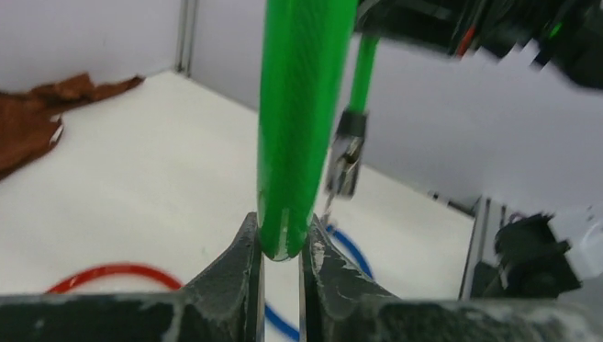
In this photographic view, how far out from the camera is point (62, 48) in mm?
660

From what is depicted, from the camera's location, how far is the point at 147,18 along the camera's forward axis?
799 mm

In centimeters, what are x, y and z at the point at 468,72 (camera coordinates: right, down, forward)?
(29.1, -17.3, 69.9)

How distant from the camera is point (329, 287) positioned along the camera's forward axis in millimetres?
80

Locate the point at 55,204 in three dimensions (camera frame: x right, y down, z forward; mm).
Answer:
(-312, 42, 490)

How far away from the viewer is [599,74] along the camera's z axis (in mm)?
311

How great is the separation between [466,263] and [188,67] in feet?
2.42

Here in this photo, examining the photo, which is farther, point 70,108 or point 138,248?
point 70,108

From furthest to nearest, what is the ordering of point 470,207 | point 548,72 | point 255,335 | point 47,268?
point 470,207
point 548,72
point 47,268
point 255,335

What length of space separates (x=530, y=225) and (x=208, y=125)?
0.54 meters

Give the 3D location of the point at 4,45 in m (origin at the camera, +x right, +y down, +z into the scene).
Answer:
(-0.446, -0.188, 0.574)

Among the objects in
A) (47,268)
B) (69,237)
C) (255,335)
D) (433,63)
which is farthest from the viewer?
(433,63)

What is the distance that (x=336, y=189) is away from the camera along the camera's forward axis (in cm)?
26.7

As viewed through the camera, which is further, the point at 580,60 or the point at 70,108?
the point at 70,108

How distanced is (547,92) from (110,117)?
738mm

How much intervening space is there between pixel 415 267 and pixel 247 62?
0.57 metres

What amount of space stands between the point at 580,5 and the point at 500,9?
0.09 metres

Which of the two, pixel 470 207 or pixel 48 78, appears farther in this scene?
pixel 470 207

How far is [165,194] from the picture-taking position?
0.56 metres

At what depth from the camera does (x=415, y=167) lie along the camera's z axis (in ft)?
2.68

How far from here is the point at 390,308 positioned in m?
0.03

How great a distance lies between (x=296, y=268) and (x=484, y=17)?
0.36 metres

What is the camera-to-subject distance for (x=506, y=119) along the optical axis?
70.7 cm
